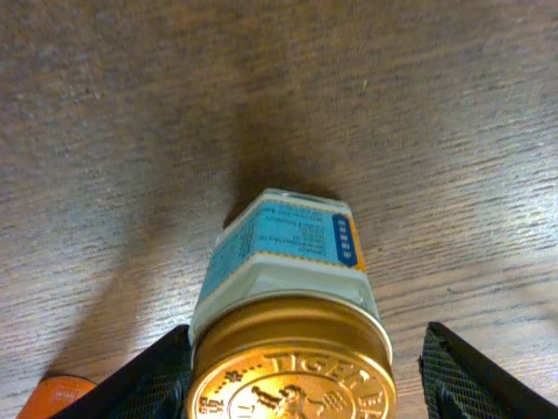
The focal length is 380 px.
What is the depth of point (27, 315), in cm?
12.8
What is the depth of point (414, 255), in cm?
11.8
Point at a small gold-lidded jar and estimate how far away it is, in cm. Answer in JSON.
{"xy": [292, 356], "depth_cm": 6.1}
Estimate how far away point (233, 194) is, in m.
0.106
